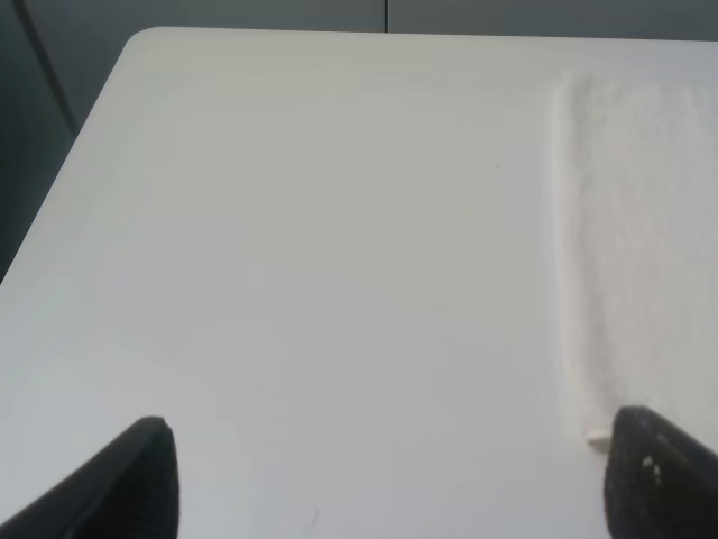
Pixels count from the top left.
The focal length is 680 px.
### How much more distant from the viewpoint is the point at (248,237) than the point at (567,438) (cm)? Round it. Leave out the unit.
10

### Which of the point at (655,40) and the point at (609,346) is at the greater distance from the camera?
point at (655,40)

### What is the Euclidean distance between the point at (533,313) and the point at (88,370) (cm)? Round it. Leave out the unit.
27

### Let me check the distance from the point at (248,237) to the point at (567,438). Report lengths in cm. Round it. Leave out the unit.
25

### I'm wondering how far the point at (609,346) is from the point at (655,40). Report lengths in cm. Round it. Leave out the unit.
38

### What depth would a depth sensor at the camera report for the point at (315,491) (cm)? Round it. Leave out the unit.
35

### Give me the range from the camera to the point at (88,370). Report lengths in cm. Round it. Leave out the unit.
40

